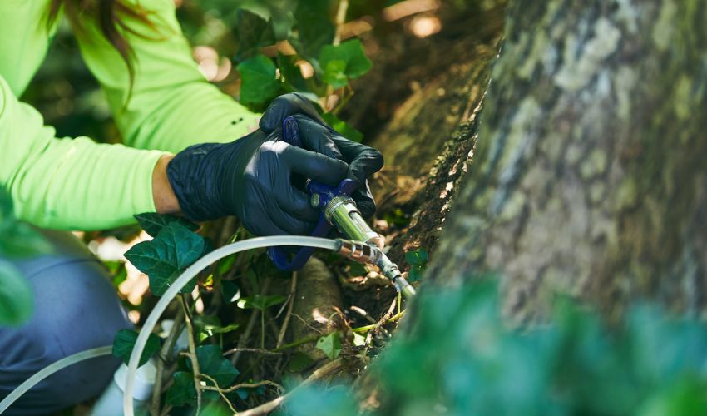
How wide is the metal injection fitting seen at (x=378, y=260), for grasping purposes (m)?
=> 0.012 meters
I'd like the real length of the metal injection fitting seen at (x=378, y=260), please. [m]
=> 0.079 meters
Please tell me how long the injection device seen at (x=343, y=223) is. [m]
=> 0.188 meters
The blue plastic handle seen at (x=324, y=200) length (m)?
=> 0.138 meters
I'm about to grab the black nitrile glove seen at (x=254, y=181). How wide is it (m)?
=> 0.092 meters
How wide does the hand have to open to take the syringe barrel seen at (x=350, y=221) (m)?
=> 0.024 meters
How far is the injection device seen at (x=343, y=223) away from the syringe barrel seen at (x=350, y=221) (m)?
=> 0.008 meters
